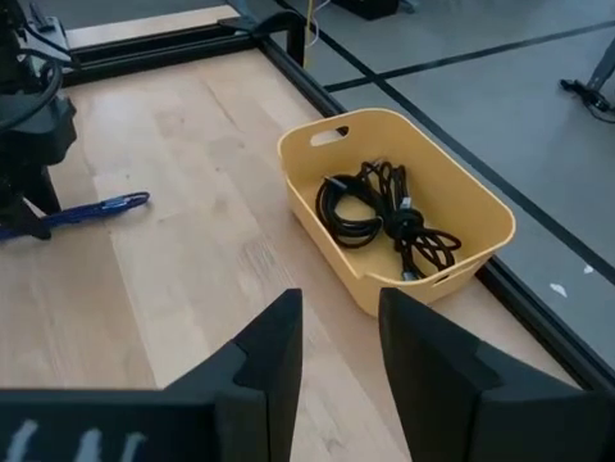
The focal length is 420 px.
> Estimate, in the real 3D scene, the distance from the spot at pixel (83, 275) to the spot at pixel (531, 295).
The distance is about 40.1 cm.
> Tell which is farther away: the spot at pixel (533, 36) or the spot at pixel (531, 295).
The spot at pixel (533, 36) is further.
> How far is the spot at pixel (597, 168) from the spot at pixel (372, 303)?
It's about 208.3 cm.
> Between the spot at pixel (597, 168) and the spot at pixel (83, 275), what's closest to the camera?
The spot at pixel (83, 275) is the nearer one.
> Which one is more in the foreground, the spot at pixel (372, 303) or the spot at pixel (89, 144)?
The spot at pixel (372, 303) is closer.
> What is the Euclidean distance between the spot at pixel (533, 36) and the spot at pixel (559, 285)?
roughly 209.6 cm
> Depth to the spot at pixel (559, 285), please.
About 147.8 cm.
